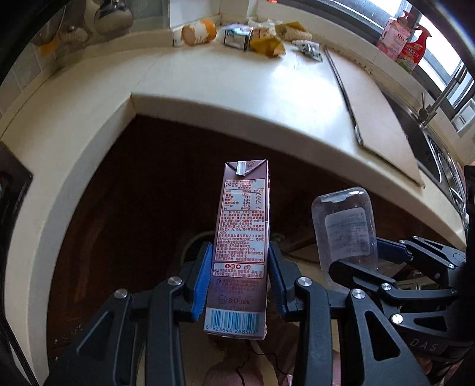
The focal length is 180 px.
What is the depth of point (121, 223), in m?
0.31
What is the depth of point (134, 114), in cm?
20.6
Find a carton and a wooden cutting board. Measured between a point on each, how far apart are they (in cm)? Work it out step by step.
Carton: pixel (238, 283), depth ≈ 10.2 cm
Wooden cutting board: pixel (381, 133), depth ≈ 20.7 cm
Offset in the image plane ≈ 27.7 cm
Depth offset = 20.7 − 10.2 = 10.5 cm
Distance = √(offset in the image plane² + depth offset²) = √(27.7² + 10.5²) = 29.6 cm
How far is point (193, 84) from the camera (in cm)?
19.4
